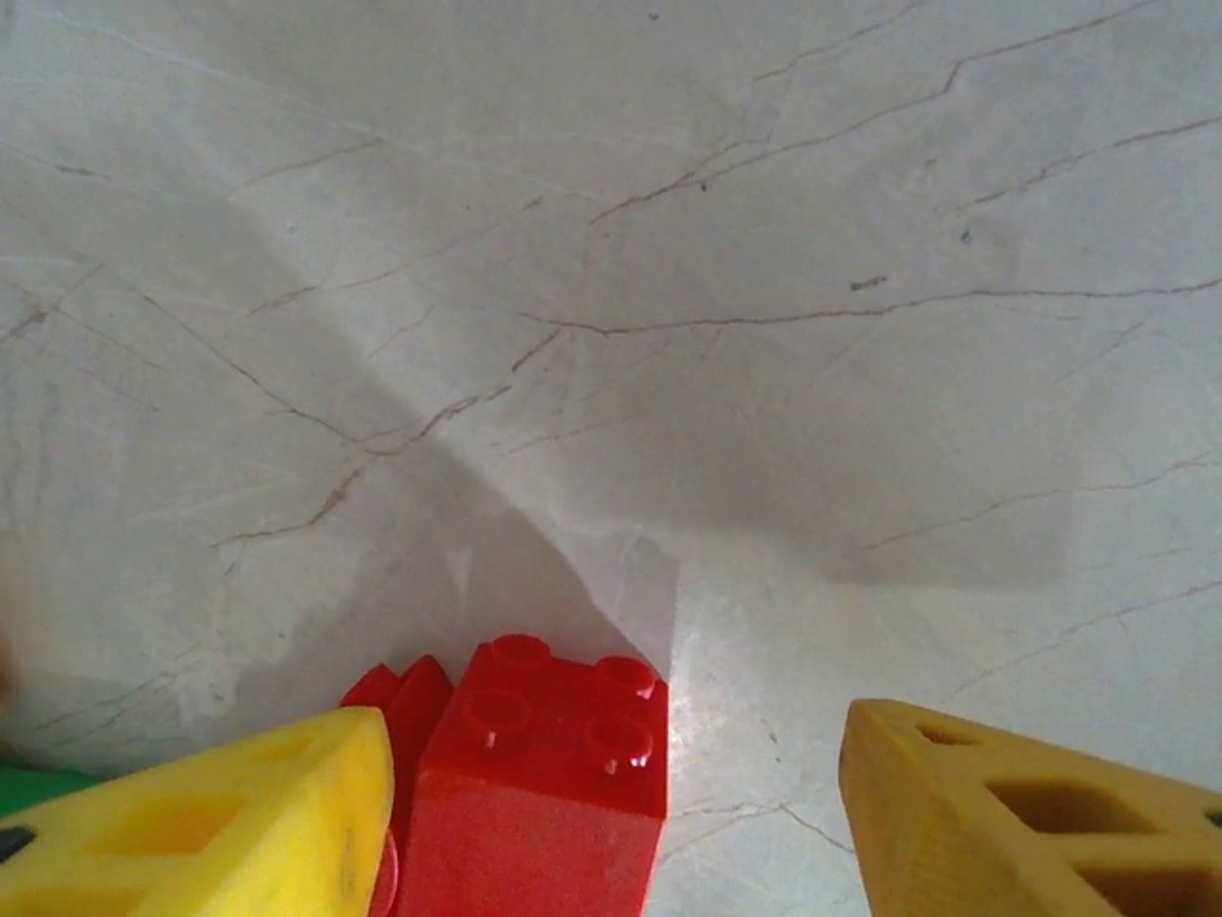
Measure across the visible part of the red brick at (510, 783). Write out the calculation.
True size ~ 3.1 cm
Endpoints: (416, 769), (665, 807)
Apparent size = sqrt((665 - 416)**2 + (807 - 769)**2) = 252 px
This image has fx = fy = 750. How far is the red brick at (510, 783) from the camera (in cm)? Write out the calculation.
Distance from the camera = focal length * true size / apparent size = 750 * 3.1 / 252 = 9.2 cm
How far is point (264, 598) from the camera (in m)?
0.12
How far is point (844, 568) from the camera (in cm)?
11.4
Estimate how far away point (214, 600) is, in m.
0.12
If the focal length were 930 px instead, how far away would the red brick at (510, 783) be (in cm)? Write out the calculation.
Distance from the camera = focal length * true size / apparent size = 930 * 3.1 / 252 = 11.4 cm
